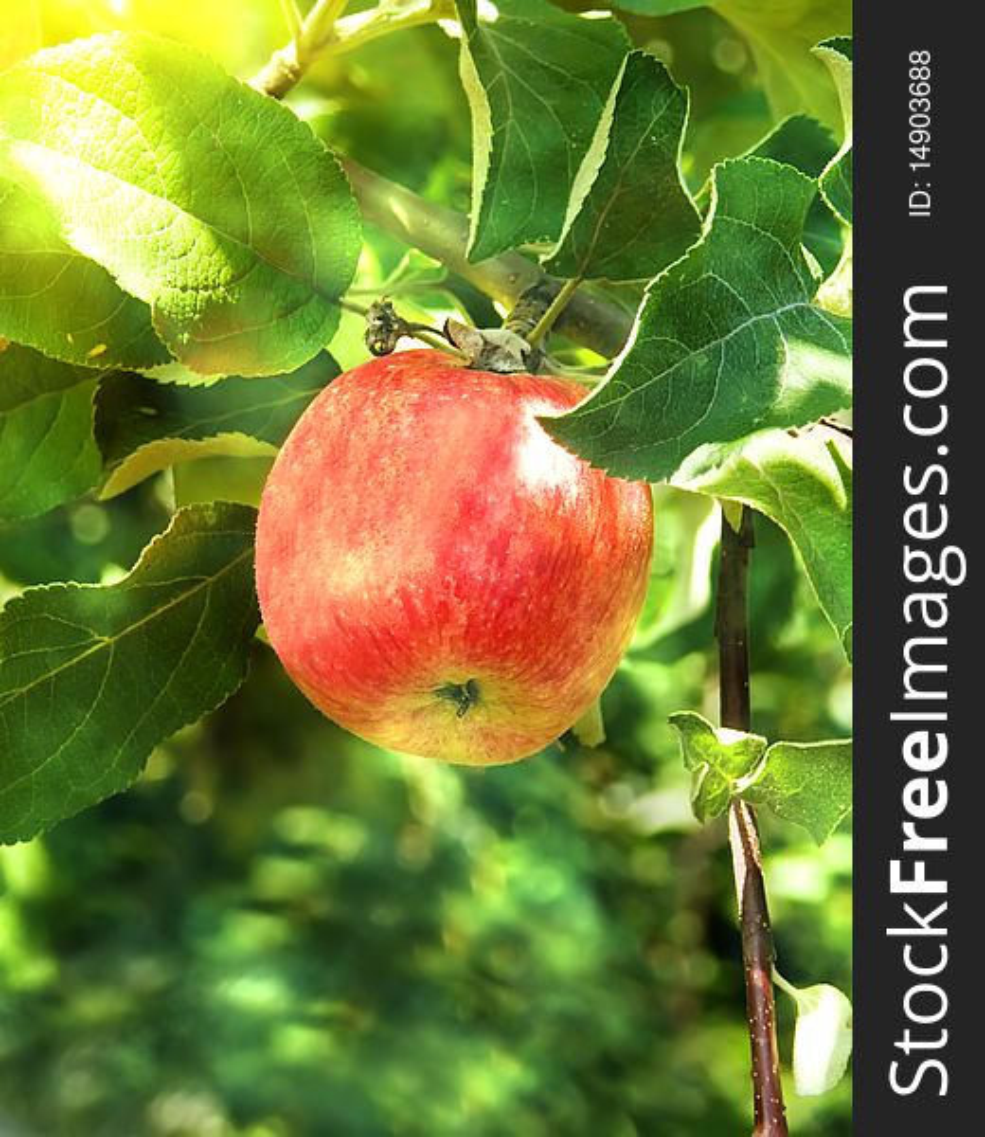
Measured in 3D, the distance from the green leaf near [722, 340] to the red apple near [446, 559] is 7 centimetres.
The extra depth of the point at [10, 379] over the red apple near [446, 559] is 8 centimetres.
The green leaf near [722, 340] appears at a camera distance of 49 centimetres.
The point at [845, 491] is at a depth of 55 centimetres.
